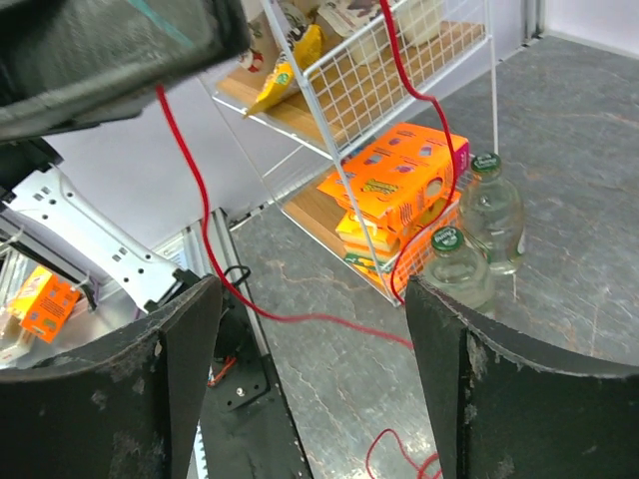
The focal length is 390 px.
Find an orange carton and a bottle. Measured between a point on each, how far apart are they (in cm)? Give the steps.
Orange carton: at (43, 304), depth: about 70.1 cm
Bottle: at (491, 205), depth: about 38.1 cm
Difference in the image plane: about 68.5 cm
Depth difference = 70.1 - 38.1 = 32.0 cm
Total distance = sqrt(difference in the image plane^2 + depth difference^2) = sqrt(68.5^2 + 32.0^2) = 75.6 cm
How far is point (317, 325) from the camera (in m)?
0.525
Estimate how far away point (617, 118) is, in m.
0.544
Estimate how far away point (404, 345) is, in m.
0.460
